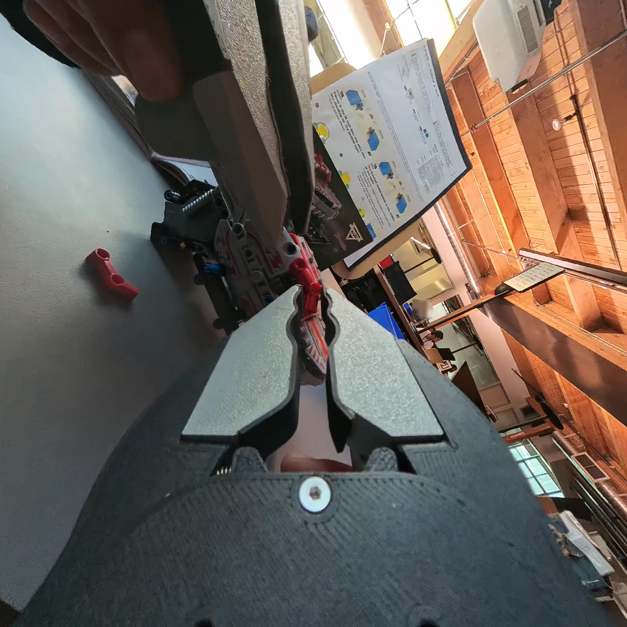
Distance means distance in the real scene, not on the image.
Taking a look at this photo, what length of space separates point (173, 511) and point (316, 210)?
0.371 metres

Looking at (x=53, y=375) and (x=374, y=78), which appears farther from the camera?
(x=374, y=78)

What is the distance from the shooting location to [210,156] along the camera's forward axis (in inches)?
4.23

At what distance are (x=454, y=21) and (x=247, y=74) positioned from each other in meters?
7.596

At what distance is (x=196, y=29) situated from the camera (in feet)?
0.243

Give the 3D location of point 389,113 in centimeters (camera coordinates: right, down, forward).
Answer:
(14.8, -38.8, 51.1)

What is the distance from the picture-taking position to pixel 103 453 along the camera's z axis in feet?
0.354

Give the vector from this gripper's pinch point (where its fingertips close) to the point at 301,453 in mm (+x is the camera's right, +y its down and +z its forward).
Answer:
(-10, 134, 73)

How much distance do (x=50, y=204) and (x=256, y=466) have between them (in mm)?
174

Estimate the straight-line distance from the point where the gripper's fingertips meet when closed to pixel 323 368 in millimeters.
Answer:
53

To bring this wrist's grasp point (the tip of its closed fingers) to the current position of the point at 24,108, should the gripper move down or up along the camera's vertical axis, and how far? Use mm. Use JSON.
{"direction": "up", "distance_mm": 102}

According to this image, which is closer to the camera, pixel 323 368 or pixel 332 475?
pixel 332 475

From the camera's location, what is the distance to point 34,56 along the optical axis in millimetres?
174

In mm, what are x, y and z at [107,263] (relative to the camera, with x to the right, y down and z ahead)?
(-111, -27, 142)

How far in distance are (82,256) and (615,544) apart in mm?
8364

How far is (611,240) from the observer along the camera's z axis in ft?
10.988

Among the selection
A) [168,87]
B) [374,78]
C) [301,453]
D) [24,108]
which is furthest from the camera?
[374,78]

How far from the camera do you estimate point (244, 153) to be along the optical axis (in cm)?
9.5

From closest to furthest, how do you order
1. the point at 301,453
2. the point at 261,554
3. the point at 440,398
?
the point at 261,554, the point at 440,398, the point at 301,453

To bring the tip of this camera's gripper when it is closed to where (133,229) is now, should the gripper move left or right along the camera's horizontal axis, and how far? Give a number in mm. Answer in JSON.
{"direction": "left", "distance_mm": 122}

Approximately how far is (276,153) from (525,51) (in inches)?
135.85

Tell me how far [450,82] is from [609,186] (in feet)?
9.908

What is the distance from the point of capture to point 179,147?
0.359 feet

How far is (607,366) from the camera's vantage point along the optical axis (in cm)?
375.5

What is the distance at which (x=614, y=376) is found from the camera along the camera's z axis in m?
3.600

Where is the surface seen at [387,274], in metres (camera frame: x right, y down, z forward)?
(0.788, -0.417, 2.789)
